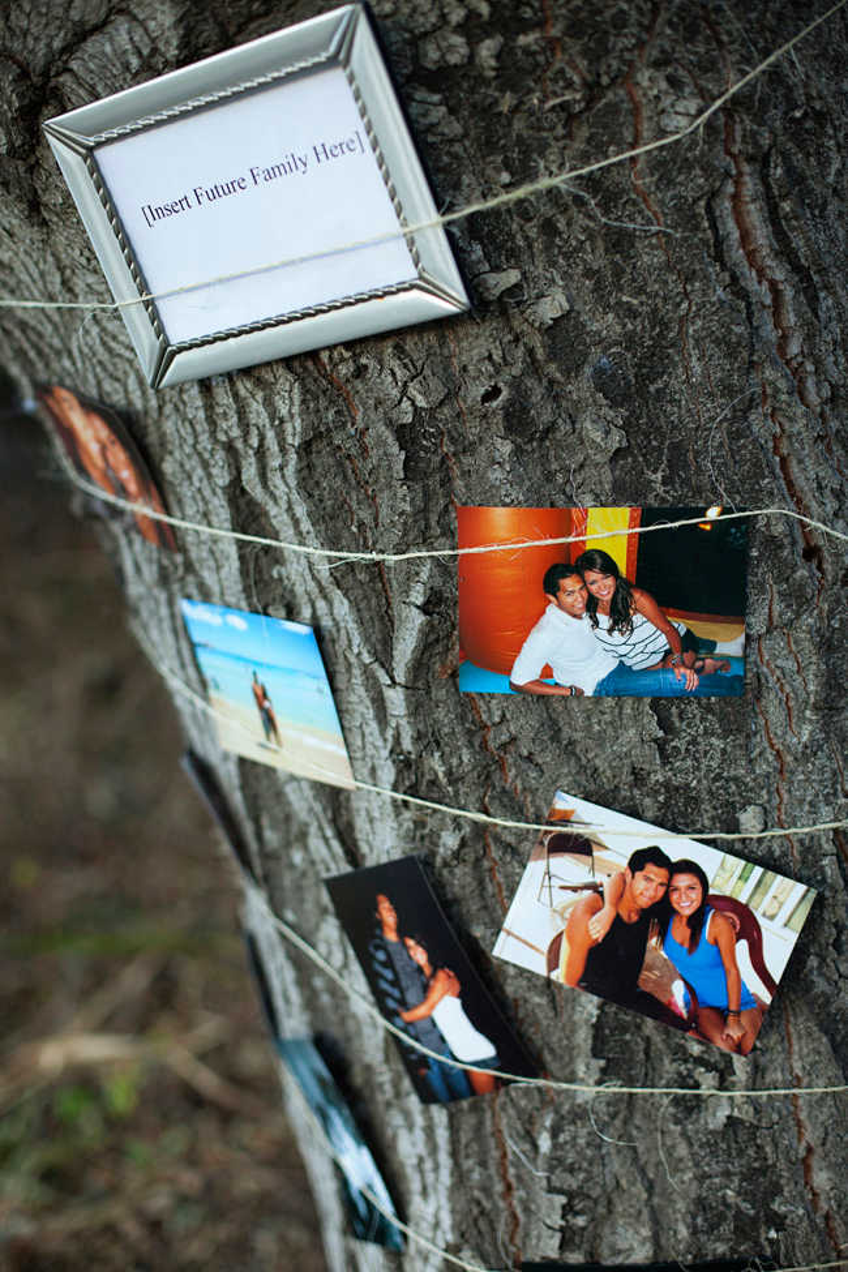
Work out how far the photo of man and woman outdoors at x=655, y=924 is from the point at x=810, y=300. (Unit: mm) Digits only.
332
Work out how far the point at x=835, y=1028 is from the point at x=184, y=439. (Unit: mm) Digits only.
484
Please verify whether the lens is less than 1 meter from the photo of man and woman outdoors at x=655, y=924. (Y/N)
Y
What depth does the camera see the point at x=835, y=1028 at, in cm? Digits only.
74.2
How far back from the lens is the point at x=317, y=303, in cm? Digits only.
65.9
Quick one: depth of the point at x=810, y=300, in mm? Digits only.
664
